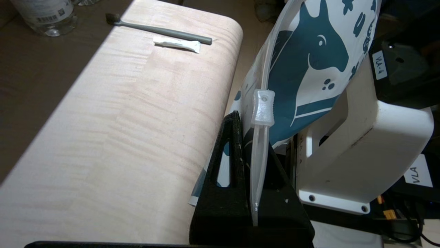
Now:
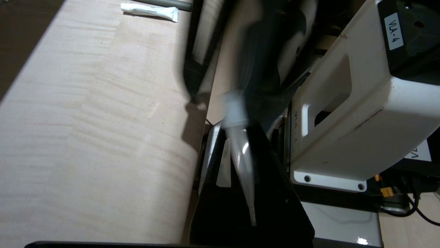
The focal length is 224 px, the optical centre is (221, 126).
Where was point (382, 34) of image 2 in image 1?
[371, 67]
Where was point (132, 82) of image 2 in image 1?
[159, 100]
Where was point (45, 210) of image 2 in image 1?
[81, 202]
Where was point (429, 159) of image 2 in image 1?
[431, 185]
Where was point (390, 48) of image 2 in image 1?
[377, 78]
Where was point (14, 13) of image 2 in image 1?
[69, 43]
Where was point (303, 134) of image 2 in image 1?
[307, 155]
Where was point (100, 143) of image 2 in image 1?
[130, 149]
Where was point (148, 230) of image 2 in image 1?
[167, 226]
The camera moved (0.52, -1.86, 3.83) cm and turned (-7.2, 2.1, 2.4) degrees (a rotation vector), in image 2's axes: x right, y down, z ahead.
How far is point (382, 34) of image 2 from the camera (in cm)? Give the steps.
Same point in image 1: (371, 67)
Lens distortion: small
With the camera's turn undone = (371, 67) rotated by (7.2, -2.1, -2.4) degrees = (362, 31)
Parallax in x = 362 - 382 = -20 px
Pixels from centre = 362 - 221 = 141 px
Depth = (focal length · move right - pixels from centre · move ahead) / parallax = (224 · 0.52 - 141 · 3.83) / (-20) = (116.48 - 540.03) / (-20) = -423.55 / (-20) = 21.2 cm
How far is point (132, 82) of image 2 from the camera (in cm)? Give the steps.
Same point in image 1: (159, 100)
Lens distortion: small
With the camera's turn undone = (159, 100) rotated by (7.2, -2.1, -2.4) degrees = (147, 73)
Parallax in x = 147 - 132 = 15 px
Pixels from centre = 147 - 221 = -74 px
Depth = (focal length · move right - pixels from centre · move ahead) / parallax = (224 · 0.52 - (-74) · 3.83) / 15 = (116.48 - (-283.42)) / 15 = 399.9 / 15 = 26.7 cm
